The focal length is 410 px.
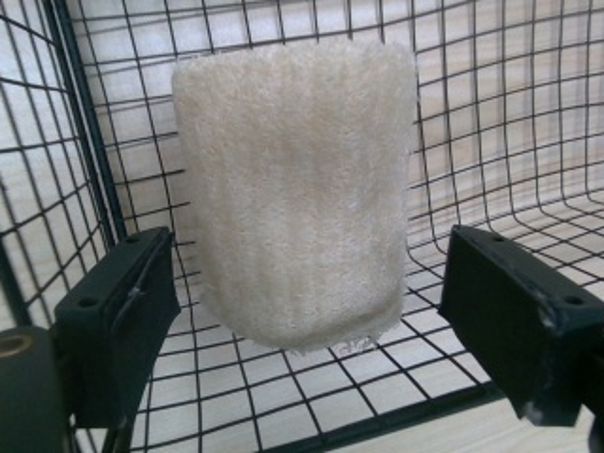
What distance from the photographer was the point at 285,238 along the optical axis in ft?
0.274

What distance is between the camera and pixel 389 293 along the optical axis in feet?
0.306

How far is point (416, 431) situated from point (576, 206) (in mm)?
132

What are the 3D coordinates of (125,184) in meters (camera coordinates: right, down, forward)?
(-0.063, -0.015, 0.140)

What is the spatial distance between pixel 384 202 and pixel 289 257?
0.023 meters

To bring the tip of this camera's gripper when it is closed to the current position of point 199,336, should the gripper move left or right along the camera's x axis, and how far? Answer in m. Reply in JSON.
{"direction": "left", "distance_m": 0.043}

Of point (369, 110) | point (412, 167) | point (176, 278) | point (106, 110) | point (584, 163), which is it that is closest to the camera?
point (369, 110)

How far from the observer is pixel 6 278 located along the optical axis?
0.063 m

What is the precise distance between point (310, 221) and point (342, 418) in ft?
0.465

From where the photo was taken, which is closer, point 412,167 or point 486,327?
point 486,327

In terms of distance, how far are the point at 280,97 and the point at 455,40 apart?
0.125 metres

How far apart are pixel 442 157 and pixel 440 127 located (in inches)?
0.50

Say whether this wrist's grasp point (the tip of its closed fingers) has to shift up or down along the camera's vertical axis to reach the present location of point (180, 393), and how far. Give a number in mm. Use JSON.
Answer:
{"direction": "down", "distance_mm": 63}

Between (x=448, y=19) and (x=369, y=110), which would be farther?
(x=448, y=19)

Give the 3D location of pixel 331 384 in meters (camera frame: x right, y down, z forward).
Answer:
(0.013, 0.071, 0.185)

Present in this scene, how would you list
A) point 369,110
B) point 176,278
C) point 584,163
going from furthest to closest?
point 584,163 → point 176,278 → point 369,110

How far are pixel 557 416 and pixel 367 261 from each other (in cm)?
4.1

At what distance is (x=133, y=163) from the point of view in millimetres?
140

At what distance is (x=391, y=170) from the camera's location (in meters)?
0.086

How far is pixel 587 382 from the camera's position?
67 millimetres

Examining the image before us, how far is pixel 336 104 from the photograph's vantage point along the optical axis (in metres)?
0.076

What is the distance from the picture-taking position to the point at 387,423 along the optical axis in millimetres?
92

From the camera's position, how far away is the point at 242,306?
0.295 ft

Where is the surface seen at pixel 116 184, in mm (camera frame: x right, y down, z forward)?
(-65, -15, 139)

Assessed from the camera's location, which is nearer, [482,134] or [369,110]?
[369,110]

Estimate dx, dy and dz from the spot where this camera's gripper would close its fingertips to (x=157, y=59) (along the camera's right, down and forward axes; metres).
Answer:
(-0.051, -0.064, 0.023)

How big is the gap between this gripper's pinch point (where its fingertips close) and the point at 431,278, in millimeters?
95
